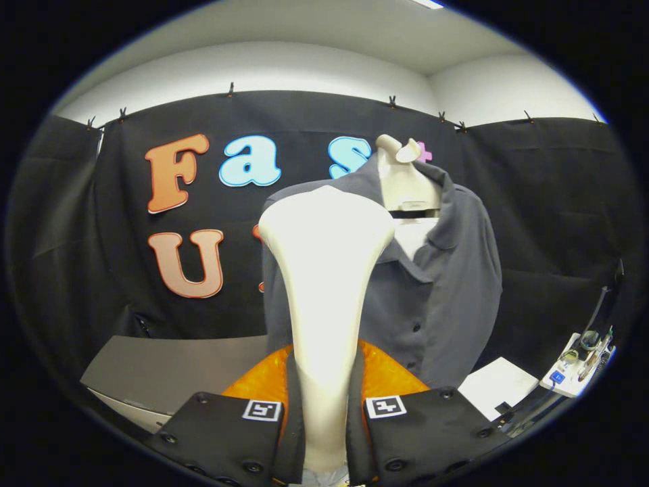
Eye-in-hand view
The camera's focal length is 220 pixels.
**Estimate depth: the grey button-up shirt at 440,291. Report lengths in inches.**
Approximately 12.0 inches.

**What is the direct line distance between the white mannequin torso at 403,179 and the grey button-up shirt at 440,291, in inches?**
Approximately 8.2 inches.

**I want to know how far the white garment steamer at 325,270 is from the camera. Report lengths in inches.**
Approximately 4.5 inches.

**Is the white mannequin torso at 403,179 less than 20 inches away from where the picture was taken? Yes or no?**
Yes.

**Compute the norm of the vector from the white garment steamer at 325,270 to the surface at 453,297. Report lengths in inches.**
Approximately 12.2 inches.

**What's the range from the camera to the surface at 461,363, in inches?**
Approximately 13.1 inches.

